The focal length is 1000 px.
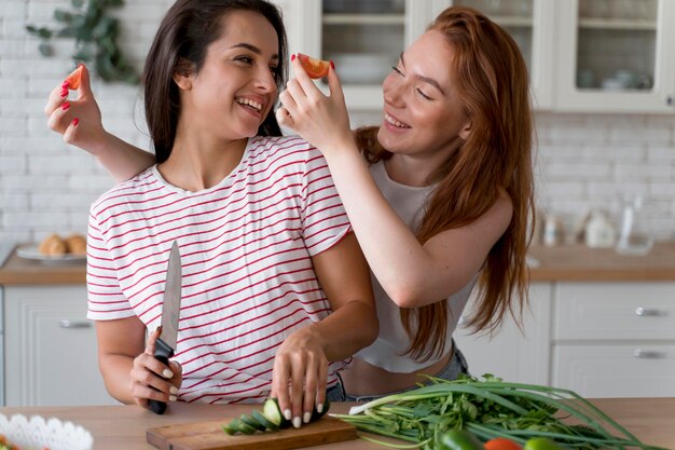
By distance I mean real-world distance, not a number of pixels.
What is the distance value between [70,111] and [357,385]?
833mm

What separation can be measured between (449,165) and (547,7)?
5.83ft

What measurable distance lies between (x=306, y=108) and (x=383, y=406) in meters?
0.54

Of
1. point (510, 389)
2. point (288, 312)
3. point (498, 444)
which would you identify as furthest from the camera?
point (288, 312)

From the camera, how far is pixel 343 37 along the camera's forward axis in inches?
149

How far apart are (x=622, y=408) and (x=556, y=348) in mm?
1787

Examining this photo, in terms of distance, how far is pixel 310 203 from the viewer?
197 cm

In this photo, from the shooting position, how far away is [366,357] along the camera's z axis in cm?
218

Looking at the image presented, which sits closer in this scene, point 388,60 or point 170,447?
point 170,447

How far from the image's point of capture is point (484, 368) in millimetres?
3574

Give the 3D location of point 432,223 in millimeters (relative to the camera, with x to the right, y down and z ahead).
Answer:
(193, -2, 2029)

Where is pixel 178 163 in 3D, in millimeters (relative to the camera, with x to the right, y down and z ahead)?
(-332, -128, 2098)

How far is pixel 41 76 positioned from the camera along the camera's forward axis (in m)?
3.90

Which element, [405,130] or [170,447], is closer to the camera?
[170,447]

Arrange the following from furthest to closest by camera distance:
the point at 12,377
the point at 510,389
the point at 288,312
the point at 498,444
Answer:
the point at 12,377 → the point at 288,312 → the point at 510,389 → the point at 498,444

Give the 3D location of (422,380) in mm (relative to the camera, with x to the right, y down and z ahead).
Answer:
(185, 339, 2193)

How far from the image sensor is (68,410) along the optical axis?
1.76 m

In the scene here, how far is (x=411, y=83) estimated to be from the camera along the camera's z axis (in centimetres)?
211

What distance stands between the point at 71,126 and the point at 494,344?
2.02m

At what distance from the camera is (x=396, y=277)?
71.5 inches

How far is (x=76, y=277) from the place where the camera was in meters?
3.38

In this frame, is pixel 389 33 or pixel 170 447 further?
pixel 389 33

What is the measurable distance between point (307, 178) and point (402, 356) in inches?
18.2
